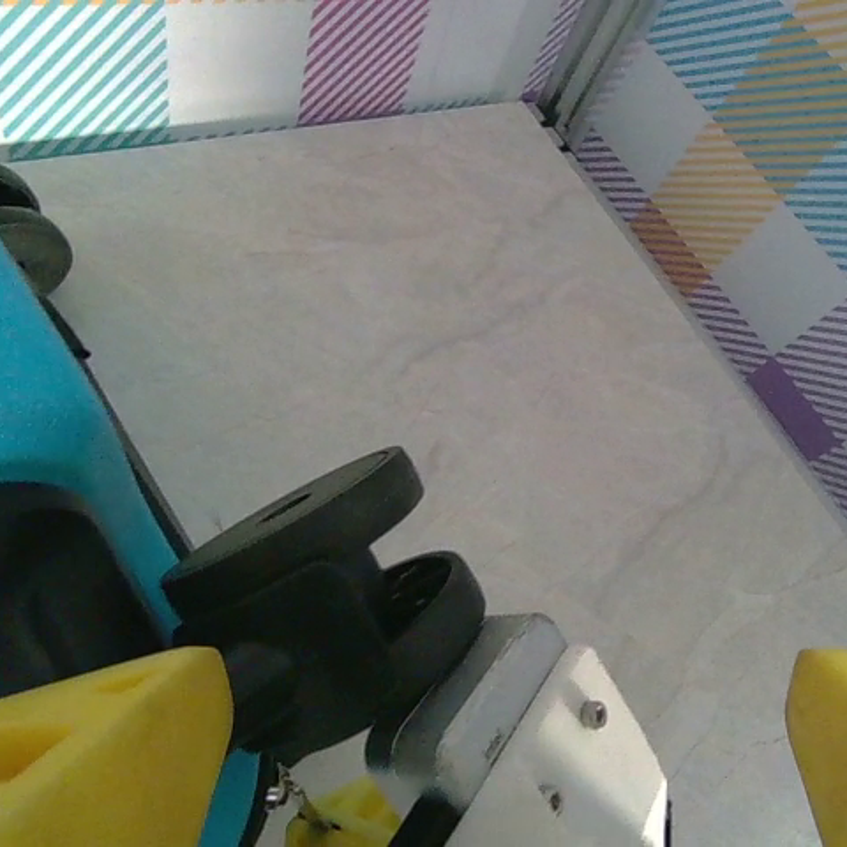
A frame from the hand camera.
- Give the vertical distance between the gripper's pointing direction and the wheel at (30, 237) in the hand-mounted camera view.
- 0.5 inches up
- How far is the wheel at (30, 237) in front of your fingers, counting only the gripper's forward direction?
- 9.9 inches
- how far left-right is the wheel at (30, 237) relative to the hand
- 8.5 inches left
